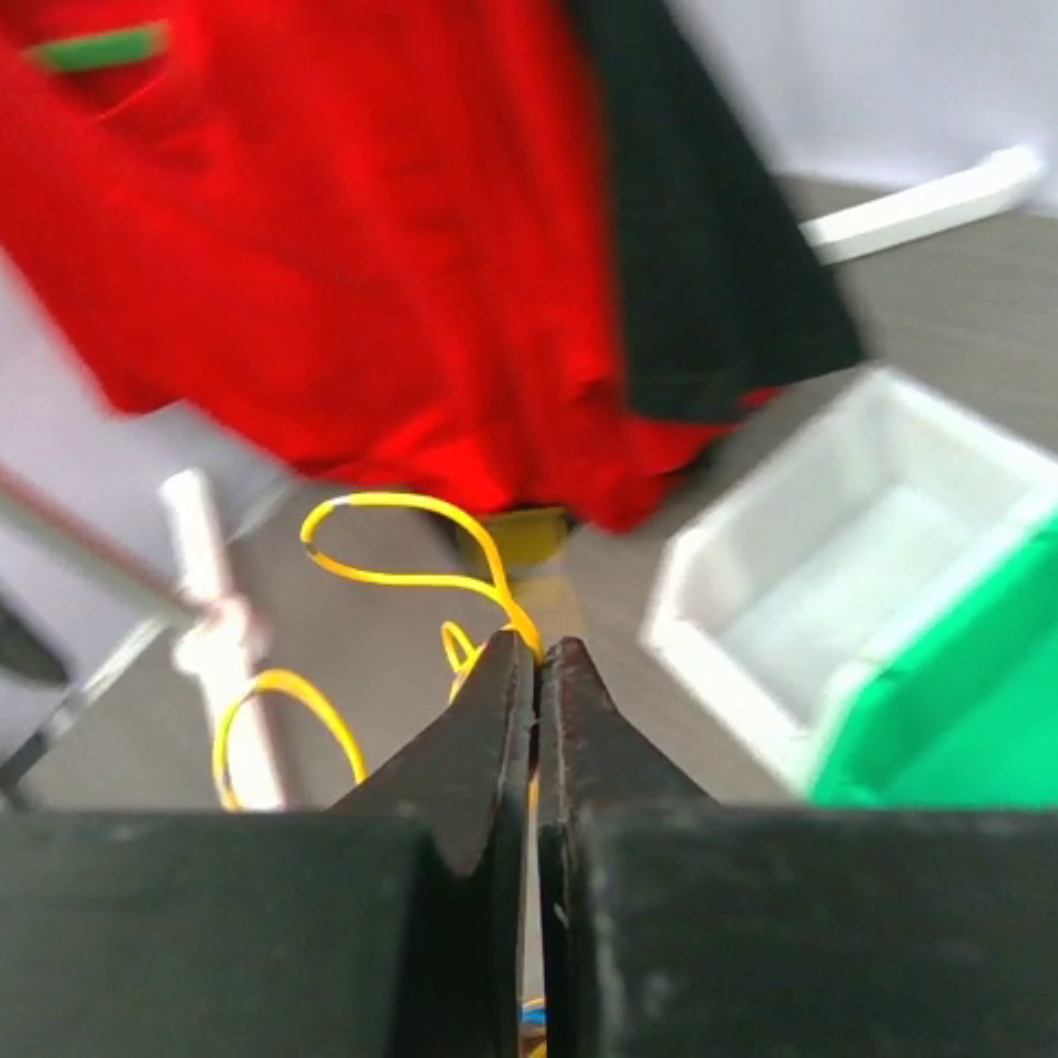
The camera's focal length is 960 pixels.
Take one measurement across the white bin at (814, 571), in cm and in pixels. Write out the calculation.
Physical span ≈ 18.7 cm
Opposite edges: (703, 703), (968, 411)
Span in the image = √((968 - 703)² + (703 - 411)²) = 394 px
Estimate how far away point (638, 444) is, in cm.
44.6
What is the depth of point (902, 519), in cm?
51.8
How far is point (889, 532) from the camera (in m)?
0.516
